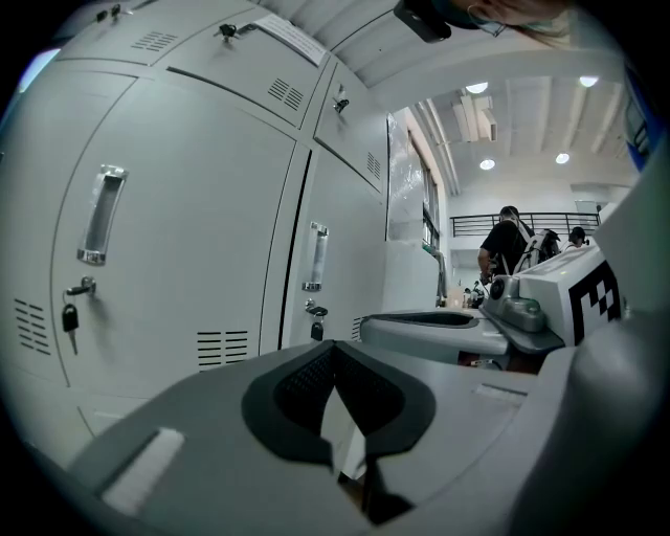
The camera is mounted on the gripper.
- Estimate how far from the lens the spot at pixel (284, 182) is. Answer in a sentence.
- The camera sees the spot at pixel (284, 182) at a depth of 226mm.
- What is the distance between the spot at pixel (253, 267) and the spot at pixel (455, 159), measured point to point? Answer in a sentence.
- From the spot at pixel (253, 267) to the spot at pixel (455, 159) it is 6566mm.
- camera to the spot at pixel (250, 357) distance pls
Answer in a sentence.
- The depth of the spot at pixel (250, 357) is 197mm.
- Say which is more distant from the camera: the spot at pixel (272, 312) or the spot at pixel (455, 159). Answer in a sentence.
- Of the spot at pixel (272, 312) and the spot at pixel (455, 159), the more remote from the camera is the spot at pixel (455, 159).
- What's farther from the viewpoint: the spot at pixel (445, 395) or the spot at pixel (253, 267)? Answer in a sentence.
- Of the two, the spot at pixel (445, 395) and the spot at pixel (253, 267), the farther is the spot at pixel (253, 267).
